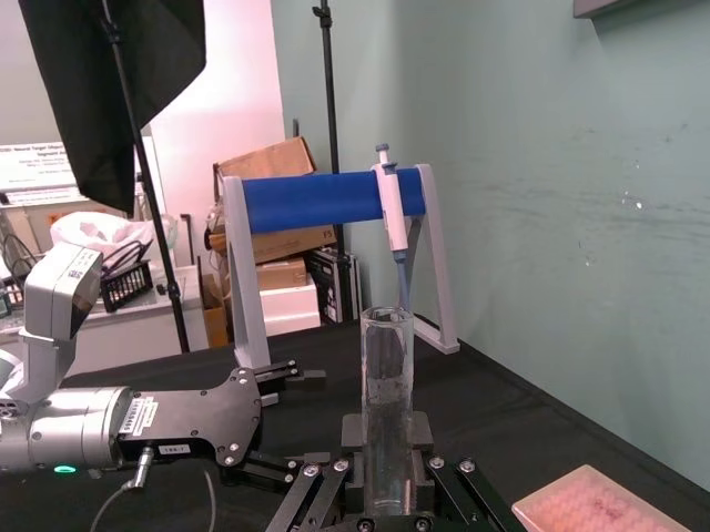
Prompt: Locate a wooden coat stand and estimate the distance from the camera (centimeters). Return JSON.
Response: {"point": null, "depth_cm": null}

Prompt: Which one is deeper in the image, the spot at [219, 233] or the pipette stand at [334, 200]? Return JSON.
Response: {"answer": "spot at [219, 233]"}

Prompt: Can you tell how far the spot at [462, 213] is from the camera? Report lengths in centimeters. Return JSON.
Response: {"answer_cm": 110.0}

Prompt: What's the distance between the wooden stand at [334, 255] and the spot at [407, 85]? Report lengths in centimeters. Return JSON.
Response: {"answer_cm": null}

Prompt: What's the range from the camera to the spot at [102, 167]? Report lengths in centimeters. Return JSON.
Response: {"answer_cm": 101.4}

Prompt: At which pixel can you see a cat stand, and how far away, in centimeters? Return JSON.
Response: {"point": null, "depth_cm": null}

